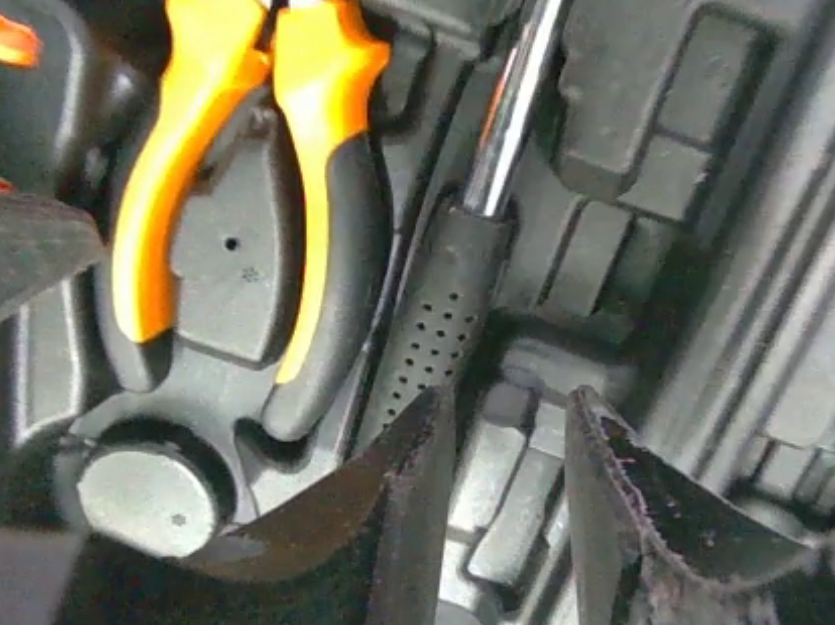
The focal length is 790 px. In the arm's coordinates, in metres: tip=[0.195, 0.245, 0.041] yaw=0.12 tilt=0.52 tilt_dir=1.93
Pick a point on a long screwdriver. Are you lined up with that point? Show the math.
Long screwdriver: at (444, 307)
Going straight down, the gripper lands at: (520, 366)
Offset right in the image ≈ -0.016 m
Offset up in the image ≈ 0.013 m
Image right, in the arm's axes = (cos(yaw), sin(yaw)) = (cos(0.12), sin(0.12)) = (0.993, 0.120)
Image up, in the arm's axes = (-sin(yaw), cos(yaw)) = (-0.120, 0.993)
Move = offset right * image right + offset up * image up = -0.016 * (0.993, 0.120) + 0.013 * (-0.120, 0.993) = (-0.017, 0.011) m
Goal = tip + move = (0.195, 0.245) + (-0.017, 0.011) = (0.178, 0.256) m
Distance to move = sqrt((-0.017)^2 + 0.011^2) = 0.02025 m
Lined up (within 0.02 m)? 0.02025 >= 0.02, so no
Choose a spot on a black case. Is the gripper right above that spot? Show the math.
Black case: at (833, 188)
Going straight down, the gripper lands at: (520, 366)
Offset right in the image ≈ 0.056 m
Offset up in the image ≈ 0.041 m
Image right, in the arm's axes = (cos(yaw), sin(yaw)) = (cos(0.12), sin(0.12)) = (0.993, 0.120)
Image up, in the arm's axes = (-sin(yaw), cos(yaw)) = (-0.120, 0.993)
Move = offset right * image right + offset up * image up = 0.056 * (0.993, 0.120) + 0.041 * (-0.120, 0.993) = (0.051, 0.047) m
Goal = tip + move = (0.195, 0.245) + (0.051, 0.047) = (0.246, 0.292) m
Distance to move = sqrt(0.051^2 + 0.047^2) = 0.069 m
Lined up (within 0.02 m)? 0.069 >= 0.02, so no
